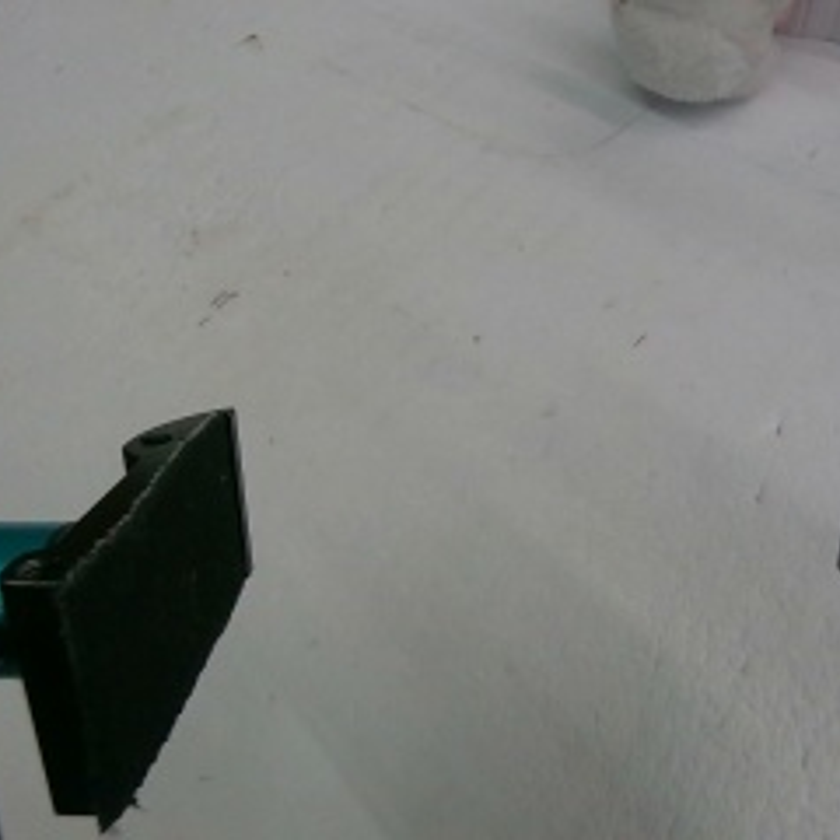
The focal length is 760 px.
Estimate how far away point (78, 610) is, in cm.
6.5
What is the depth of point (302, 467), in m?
0.193
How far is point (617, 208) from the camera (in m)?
0.230
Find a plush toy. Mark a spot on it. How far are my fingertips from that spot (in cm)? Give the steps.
Where the fingertips would meet: at (524, 463), depth ≈ 11.2 cm
Plush toy: at (694, 43), depth ≈ 22.1 cm
Ahead = object depth - fingertip depth = 22.1 - 11.2 = 10.9 cm
Right of the fingertips ≈ 5.8 cm
Down from the fingertips ≈ -11.6 cm
Total distance = √(ahead² + right² + down²) = √(10.9² + 5.8² + (-11.6)²) = 16.9 cm
